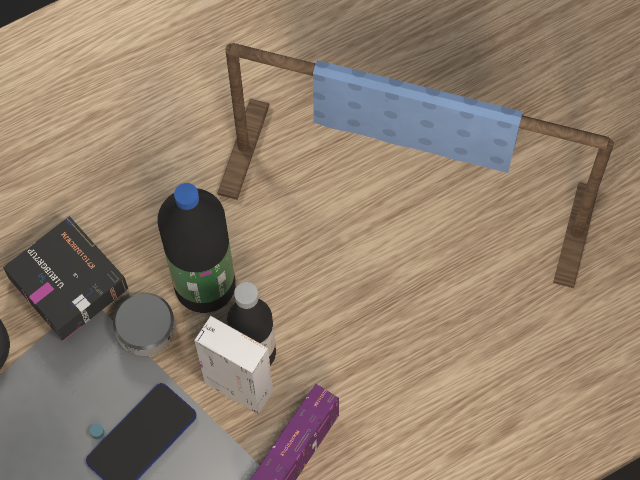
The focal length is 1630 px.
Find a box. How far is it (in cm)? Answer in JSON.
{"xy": [66, 278], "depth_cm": 228.3}
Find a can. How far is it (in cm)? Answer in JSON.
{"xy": [144, 324], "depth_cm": 226.7}
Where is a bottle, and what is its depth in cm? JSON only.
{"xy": [197, 248], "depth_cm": 209.8}
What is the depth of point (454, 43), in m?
2.48
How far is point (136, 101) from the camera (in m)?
2.44
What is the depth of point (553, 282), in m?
2.32
